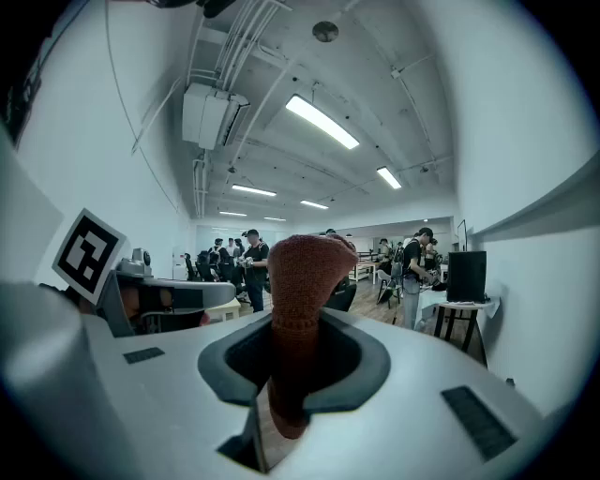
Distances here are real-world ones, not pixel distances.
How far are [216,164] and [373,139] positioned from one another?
400.2cm

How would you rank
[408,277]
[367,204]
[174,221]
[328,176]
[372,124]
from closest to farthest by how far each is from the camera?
[408,277] < [372,124] < [174,221] < [328,176] < [367,204]

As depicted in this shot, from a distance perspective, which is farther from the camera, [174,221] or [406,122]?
[174,221]

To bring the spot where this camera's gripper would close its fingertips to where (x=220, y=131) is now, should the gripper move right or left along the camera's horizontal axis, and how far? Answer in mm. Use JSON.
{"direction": "left", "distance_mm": 1148}

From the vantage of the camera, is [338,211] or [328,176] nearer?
[328,176]

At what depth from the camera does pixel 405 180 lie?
3509 mm

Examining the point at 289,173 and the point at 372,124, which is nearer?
the point at 372,124

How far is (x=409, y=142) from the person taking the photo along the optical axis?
214.1 centimetres

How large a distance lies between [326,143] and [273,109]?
132.5 centimetres

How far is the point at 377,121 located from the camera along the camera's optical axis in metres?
1.859

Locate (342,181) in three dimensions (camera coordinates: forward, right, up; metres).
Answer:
(4.278, 1.411, 1.784)

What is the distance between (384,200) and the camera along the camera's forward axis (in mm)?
4505

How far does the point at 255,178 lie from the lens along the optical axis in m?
4.459

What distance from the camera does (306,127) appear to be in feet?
7.513

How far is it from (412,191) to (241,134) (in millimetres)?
5048

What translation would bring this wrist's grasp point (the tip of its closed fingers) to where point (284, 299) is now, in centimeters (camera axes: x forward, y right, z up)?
(-2.2, -0.2, 1.4)

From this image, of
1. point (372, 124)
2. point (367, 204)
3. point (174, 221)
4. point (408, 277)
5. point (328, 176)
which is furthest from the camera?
point (367, 204)

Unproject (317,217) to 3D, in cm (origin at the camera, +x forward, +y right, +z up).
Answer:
(599.3, 79.7, 81.1)

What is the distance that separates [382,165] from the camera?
3.159 m

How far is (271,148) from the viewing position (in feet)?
9.469

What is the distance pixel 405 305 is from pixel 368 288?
2997 mm

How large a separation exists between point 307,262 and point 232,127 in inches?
92.44

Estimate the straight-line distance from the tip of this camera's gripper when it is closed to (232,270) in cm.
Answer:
321.5

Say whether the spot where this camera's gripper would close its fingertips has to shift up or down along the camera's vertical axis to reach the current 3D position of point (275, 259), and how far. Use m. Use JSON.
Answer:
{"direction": "up", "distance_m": 0.039}

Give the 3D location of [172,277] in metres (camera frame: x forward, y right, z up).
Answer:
(2.504, -2.847, -0.904)

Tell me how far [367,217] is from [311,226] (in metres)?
2.268

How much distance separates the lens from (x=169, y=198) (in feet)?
7.506
